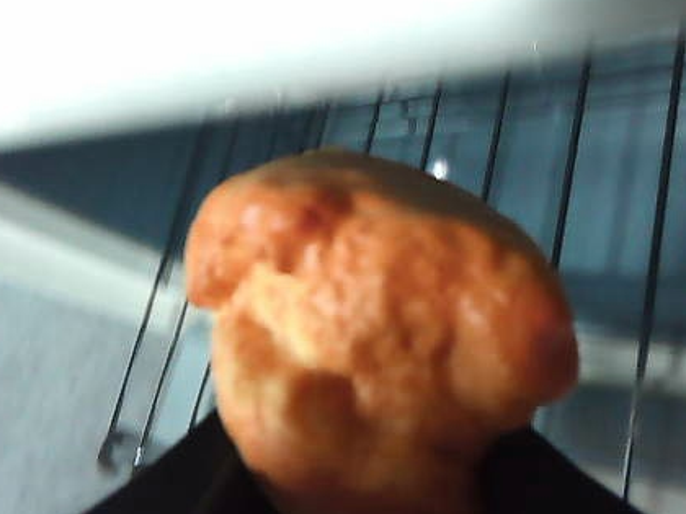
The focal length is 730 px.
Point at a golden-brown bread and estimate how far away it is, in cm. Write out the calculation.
Location: (392, 332)
Edge pixels: (187, 245), (497, 434)
Apparent size = √((497 - 187)² + (434 - 245)²) = 363 px
True size ≈ 4.3 cm
Depth = focal length · true size / apparent size = 730 · 4.3 / 363 = 8.6 cm
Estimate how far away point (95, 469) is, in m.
0.384
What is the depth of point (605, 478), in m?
0.221
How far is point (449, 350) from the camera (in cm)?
8.0
